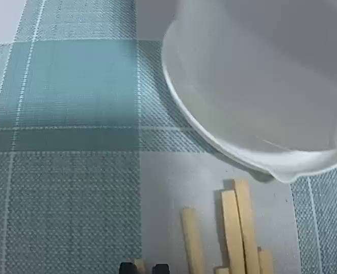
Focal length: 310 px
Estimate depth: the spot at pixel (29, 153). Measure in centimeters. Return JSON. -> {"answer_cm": 12.4}
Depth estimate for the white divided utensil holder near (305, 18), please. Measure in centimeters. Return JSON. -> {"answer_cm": 7.2}
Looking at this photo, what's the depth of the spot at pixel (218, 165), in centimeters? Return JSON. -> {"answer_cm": 13.5}
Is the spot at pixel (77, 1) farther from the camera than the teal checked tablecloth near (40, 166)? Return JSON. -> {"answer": true}
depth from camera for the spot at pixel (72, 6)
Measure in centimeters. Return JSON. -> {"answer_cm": 16.9}
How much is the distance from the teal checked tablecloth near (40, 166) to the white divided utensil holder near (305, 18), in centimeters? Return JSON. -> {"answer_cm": 11.0}
